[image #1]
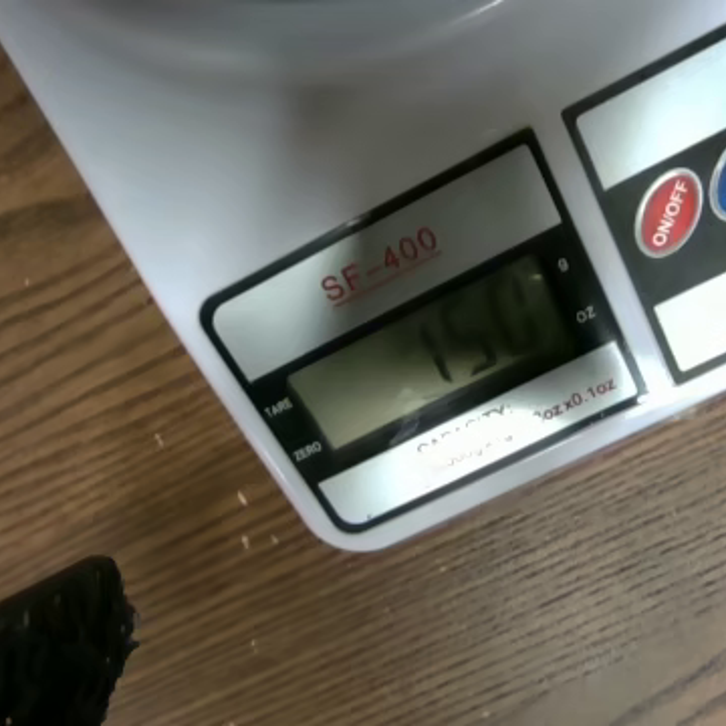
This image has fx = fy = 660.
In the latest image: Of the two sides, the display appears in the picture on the right.
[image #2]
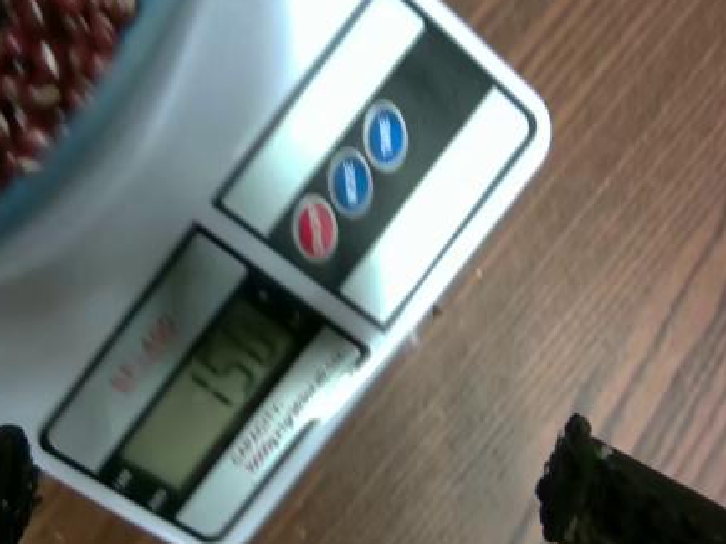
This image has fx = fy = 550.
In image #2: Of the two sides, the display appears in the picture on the left.
